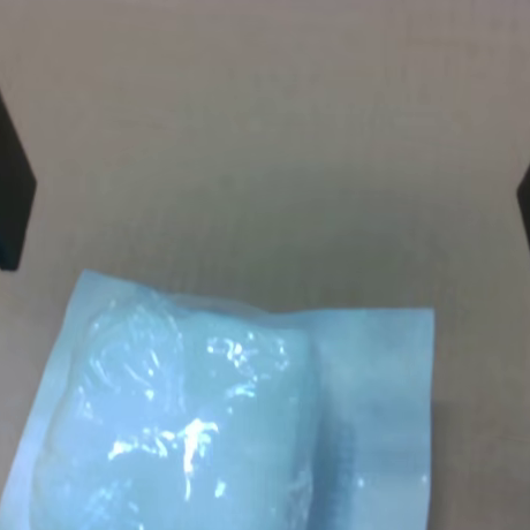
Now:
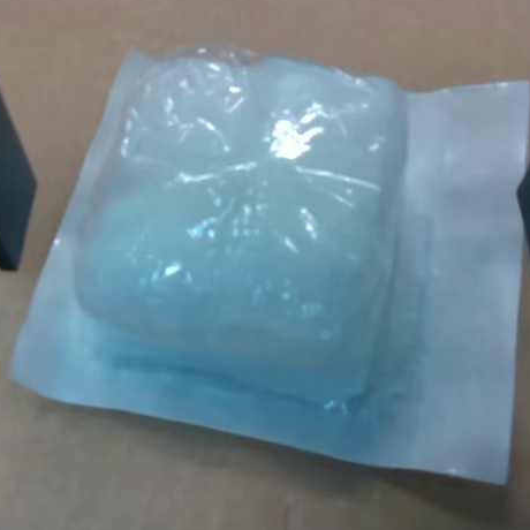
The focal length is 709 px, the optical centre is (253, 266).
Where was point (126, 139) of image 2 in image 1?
[74, 397]
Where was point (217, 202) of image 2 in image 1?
[153, 459]
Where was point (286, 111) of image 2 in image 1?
[216, 365]
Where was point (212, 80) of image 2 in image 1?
[150, 338]
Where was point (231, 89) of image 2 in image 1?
[167, 347]
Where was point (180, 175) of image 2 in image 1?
[121, 433]
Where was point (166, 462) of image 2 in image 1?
out of view
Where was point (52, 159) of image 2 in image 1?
[15, 360]
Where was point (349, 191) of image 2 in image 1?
[271, 444]
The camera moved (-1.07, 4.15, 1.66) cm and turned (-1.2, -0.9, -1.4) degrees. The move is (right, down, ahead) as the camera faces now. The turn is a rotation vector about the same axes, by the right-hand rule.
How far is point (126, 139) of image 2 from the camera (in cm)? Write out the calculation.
Same point in image 1: (74, 397)
Lens distortion: small
Corrected for the turn = (74, 397) rotated by (1.2, 0.9, 1.4) degrees = (83, 377)
Disparity in y = 377 - 139 = 238 px
Pixels from centre = 377 - 266 = 111 px
Depth = (focal length × move down - pixels from centre × move ahead) / disparity = (709 × 4.15 - 111 × 1.66) / 238 = (2942.35 - 184.26) / 238 = 2758.09 / 238 = 11.6 cm
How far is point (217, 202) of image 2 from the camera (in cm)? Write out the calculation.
Same point in image 1: (153, 459)
Lens distortion: small
Corrected for the turn = (153, 459) rotated by (1.2, 0.9, 1.4) degrees = (160, 440)
Disparity in y = 440 - 202 = 238 px
Pixels from centre = 440 - 266 = 174 px
Depth = (focal length × move down - pixels from centre × move ahead) / disparity = (709 × 4.15 - 174 × 1.66) / 238 = (2942.35 - 288.84) / 238 = 2653.51 / 238 = 11.1 cm
